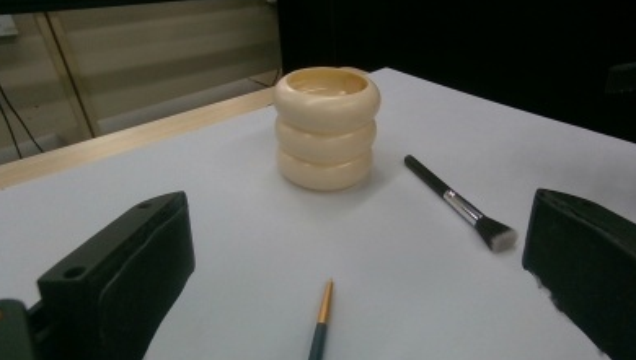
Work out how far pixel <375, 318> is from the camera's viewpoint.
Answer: 239 millimetres.
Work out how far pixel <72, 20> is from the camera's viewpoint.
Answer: 1223 millimetres.
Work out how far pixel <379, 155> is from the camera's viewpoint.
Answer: 417 millimetres.
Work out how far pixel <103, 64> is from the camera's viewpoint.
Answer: 1340 millimetres.
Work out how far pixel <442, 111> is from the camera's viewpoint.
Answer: 525 millimetres.
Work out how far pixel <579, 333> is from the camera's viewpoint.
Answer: 233 millimetres.
